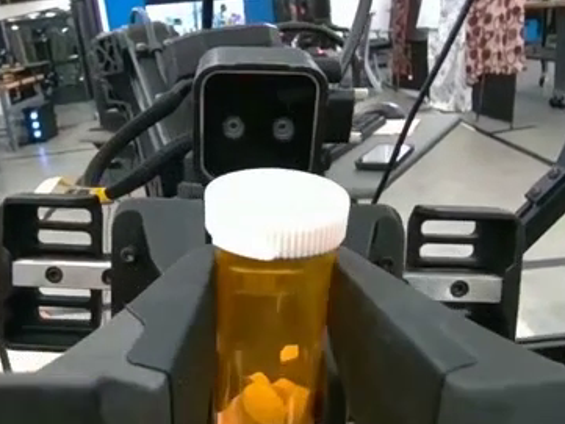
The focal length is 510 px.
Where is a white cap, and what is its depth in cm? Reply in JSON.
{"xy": [274, 210], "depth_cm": 8.5}
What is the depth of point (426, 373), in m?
0.062
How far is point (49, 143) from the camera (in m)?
5.352
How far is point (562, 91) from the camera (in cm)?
483.0
